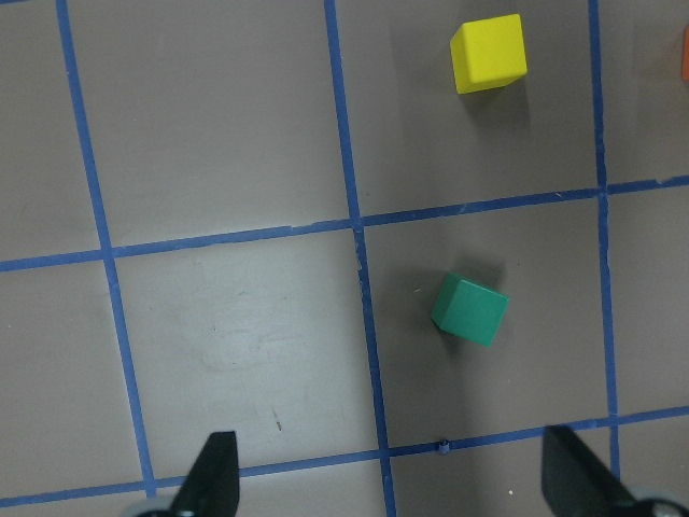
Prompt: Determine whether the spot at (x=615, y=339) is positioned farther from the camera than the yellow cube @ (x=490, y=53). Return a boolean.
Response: True

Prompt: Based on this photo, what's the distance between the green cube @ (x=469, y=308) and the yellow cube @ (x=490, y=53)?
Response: 21.4 cm

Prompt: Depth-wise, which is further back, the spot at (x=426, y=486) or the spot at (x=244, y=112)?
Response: The spot at (x=426, y=486)

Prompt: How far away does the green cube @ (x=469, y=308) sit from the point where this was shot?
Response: 43.6 cm

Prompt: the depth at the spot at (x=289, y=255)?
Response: 47.8 cm

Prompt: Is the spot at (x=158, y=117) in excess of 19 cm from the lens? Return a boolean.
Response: True

